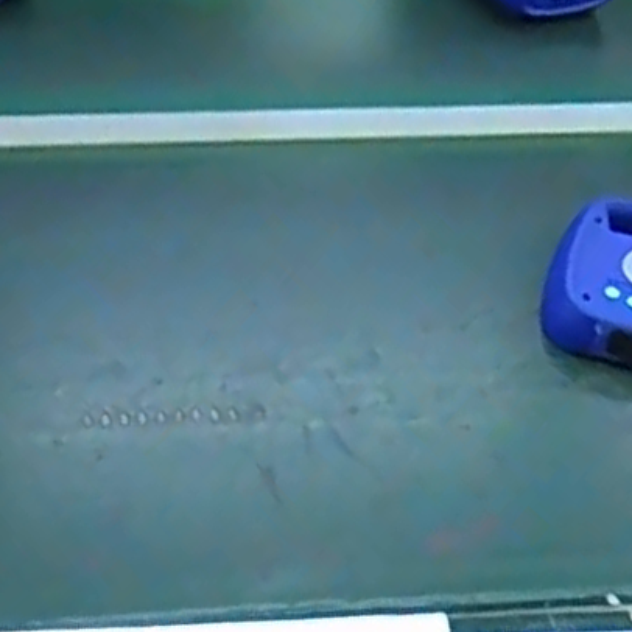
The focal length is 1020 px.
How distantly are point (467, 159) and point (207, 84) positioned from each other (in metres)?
0.484

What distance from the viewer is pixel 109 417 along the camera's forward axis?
2.493ft

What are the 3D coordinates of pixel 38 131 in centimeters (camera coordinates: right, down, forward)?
(-26.6, -17.6, 95.9)

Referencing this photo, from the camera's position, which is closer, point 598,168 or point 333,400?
point 333,400

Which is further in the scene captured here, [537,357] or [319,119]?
[319,119]

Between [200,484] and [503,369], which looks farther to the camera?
[503,369]

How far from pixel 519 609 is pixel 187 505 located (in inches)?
9.03

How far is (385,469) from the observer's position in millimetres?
760

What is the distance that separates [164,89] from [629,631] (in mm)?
934

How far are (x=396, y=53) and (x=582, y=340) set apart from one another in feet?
2.405

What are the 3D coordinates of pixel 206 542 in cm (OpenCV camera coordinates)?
(-7.5, 15.3, 70.8)

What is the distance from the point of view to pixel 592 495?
2.492 feet

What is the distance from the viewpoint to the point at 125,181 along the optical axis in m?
0.926

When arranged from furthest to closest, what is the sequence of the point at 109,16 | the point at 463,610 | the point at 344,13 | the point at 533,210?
the point at 344,13, the point at 109,16, the point at 533,210, the point at 463,610

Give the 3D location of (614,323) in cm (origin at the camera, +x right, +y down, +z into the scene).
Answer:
(22.9, 0.5, 80.6)

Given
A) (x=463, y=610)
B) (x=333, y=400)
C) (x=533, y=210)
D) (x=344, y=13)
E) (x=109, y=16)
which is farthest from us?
(x=344, y=13)

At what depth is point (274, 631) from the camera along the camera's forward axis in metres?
0.649

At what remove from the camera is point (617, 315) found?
2.670 feet

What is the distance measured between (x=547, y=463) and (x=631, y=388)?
98mm

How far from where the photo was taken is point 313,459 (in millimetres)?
756

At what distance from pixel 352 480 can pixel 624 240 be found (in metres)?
0.314

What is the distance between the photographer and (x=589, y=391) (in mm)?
810

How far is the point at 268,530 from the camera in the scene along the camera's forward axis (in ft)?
2.361
